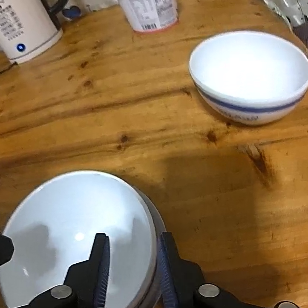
From the camera, point (258, 119) is more distant than point (247, 300) by 4.9 cm.
From the camera, point (274, 80) is more distant than point (54, 196) by 5.9 cm.
From the camera, point (50, 68) is more distant than point (220, 49) by 19.3 cm.
